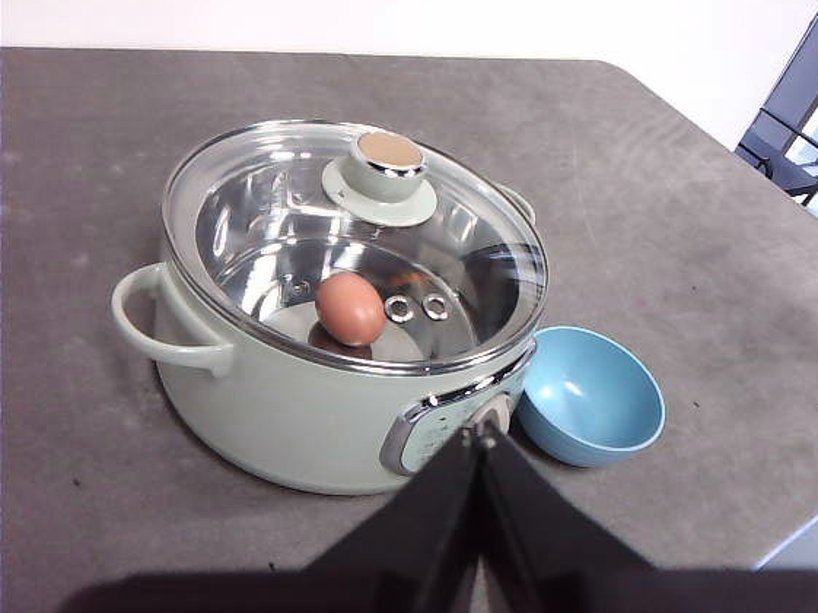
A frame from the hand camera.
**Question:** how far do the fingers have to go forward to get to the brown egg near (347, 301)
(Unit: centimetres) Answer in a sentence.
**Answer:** Moving straight along its axis, the tool tip reaches the level of the brown egg near (347, 301) after 29.8 cm.

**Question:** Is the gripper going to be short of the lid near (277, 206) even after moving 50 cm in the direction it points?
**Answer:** No

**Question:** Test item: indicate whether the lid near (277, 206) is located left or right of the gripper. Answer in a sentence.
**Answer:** The side of the gripper that the lid near (277, 206) is on is the left.

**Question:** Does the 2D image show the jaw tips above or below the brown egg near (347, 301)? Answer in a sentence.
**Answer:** In the 2D image, the jaw tips are below the brown egg near (347, 301).

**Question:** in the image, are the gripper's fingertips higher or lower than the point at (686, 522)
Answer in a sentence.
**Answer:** In the image, the gripper's fingertips appear higher than the point at (686, 522).

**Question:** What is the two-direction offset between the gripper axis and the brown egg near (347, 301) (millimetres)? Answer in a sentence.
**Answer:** In gripper coordinates, pointing the fingers straight at the brown egg near (347, 301) calls for a shift of 86 mm to the left and 77 mm down.

